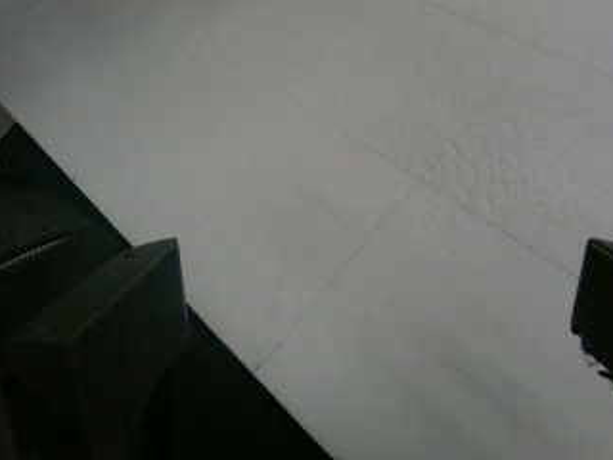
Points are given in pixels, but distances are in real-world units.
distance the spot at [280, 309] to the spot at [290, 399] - 4 centimeters.
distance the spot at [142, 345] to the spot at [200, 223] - 13 centimeters.
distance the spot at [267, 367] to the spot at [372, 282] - 6 centimeters.
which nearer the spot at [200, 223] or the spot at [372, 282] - The spot at [372, 282].
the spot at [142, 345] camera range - 8 centimeters.
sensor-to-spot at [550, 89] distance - 18 centimeters.
